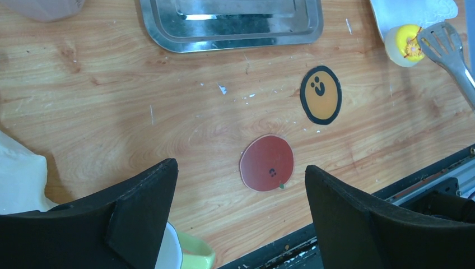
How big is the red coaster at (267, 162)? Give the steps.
True size ~ 8.0 cm
Opposite edges: (266, 134), (266, 191)
Size in the image = 191 - 134 = 57 px
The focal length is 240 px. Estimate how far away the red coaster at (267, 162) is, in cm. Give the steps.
Depth = focal length * true size / size in the image = 240 * 8.0 / 57 = 33.7 cm
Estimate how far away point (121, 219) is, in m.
0.08
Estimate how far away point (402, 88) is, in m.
0.46
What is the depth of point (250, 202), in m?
0.33
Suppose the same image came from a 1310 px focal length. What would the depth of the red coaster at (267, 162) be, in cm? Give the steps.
Depth = focal length * true size / size in the image = 1310 * 8.0 / 57 = 183.9 cm
